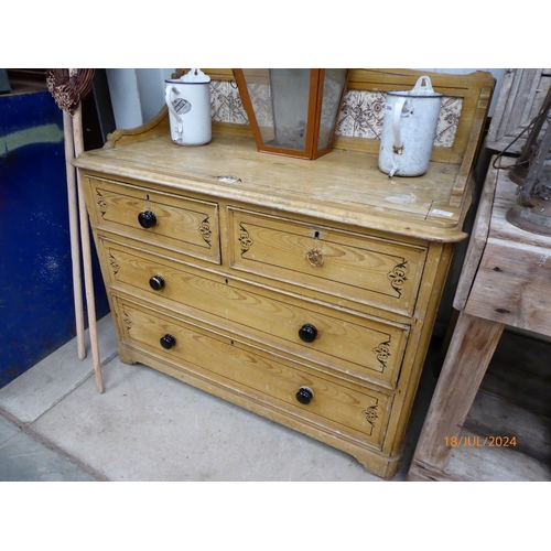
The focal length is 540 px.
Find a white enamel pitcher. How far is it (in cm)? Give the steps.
Location: (409, 130)
Edge pixels: (397, 175), (423, 76)
Span in pixels = sqrt((423 - 397)^2 + (175 - 76)^2) = 102 px
Actual span: about 29.6 cm
Distance from the camera = focal length * actual span / span in pixels = 540 * 29.6 / 102 = 156.7 cm
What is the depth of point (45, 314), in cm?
222.7
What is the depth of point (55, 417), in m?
2.028
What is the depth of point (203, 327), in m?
1.900
